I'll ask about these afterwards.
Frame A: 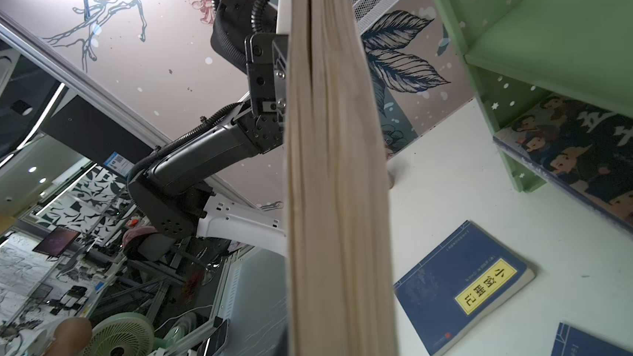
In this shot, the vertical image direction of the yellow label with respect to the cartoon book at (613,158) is down.
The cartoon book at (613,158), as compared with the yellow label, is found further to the right in the image.
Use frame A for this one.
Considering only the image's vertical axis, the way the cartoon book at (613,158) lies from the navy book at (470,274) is up.
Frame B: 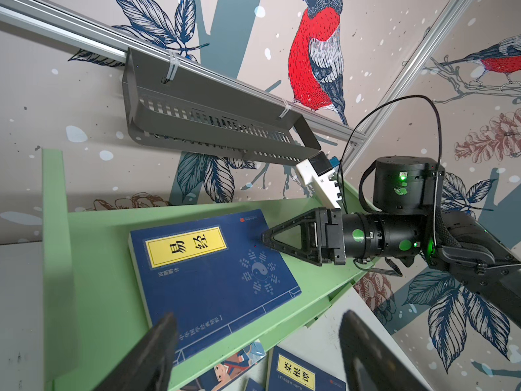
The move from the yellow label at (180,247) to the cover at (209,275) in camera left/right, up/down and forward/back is 0.035 meters right, 0.027 meters down and 0.007 meters back.
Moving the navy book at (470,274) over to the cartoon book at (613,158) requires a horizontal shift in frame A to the right.
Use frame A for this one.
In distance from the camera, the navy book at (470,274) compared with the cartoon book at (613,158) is farther.
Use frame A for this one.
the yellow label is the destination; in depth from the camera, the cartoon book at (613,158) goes farther
